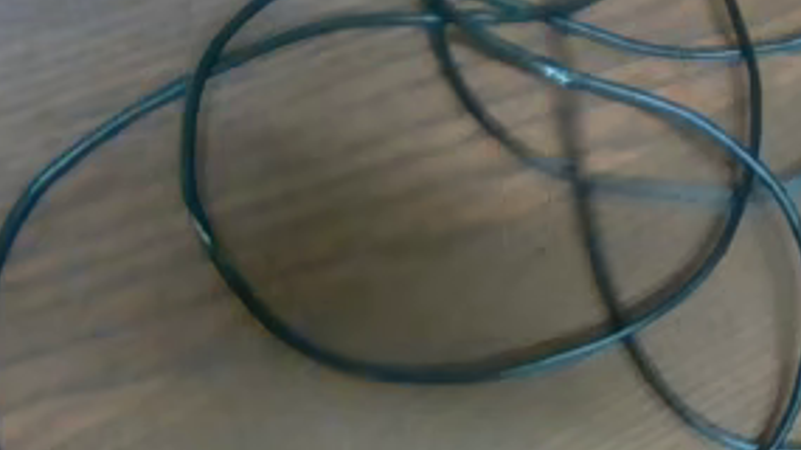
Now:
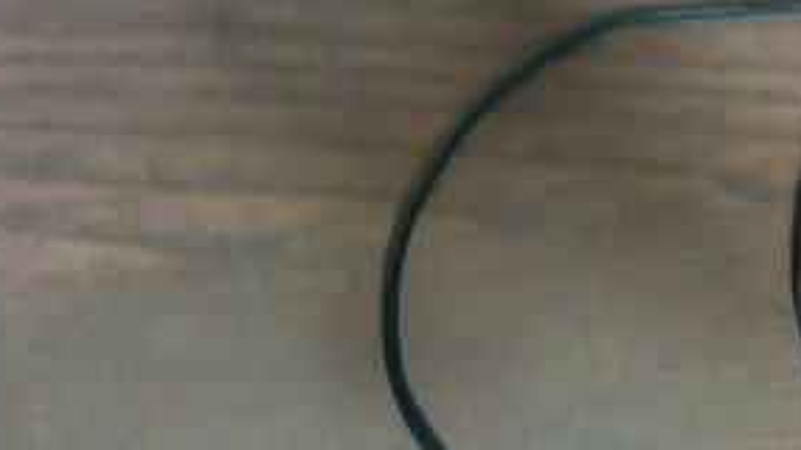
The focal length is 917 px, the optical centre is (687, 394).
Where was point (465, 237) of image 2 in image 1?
[166, 392]
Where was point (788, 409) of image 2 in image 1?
[524, 422]
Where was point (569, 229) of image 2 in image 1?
[260, 347]
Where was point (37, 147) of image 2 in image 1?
out of view
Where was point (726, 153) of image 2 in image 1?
[381, 223]
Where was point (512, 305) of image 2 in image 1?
[233, 433]
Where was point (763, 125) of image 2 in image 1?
[406, 186]
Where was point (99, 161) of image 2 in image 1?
out of view
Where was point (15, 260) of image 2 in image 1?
out of view
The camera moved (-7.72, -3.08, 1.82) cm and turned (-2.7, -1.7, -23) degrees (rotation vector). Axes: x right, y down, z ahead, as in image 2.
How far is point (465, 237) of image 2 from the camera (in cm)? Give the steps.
In image 1: (166, 392)
Lens distortion: small
With the camera's turn undone = (166, 392) rotated by (2.7, 1.7, 23) degrees = (248, 154)
Disparity in x = 248 - 465 = -217 px
Pixels from centre = 248 - 687 = -439 px
Depth = (focal length × move right - pixels from centre × move ahead) / disparity = (917 × (-7.72) - (-439) × 1.82) / (-217) = (-7079.24 - (-798.98)) / (-217) = -6280.26 / (-217) = 28.9 cm
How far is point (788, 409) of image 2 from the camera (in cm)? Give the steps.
In image 1: (524, 422)
Lens distortion: small
With the camera's turn undone = (524, 422) rotated by (2.7, 1.7, 23) degrees = (562, 320)
Disparity in x = 562 - 788 = -226 px
Pixels from centre = 562 - 687 = -125 px
Depth = (focal length × move right - pixels from centre × move ahead) / disparity = (917 × (-7.72) - (-125) × 1.82) / (-226) = (-7079.24 - (-227.5)) / (-226) = -6851.74 / (-226) = 30.3 cm
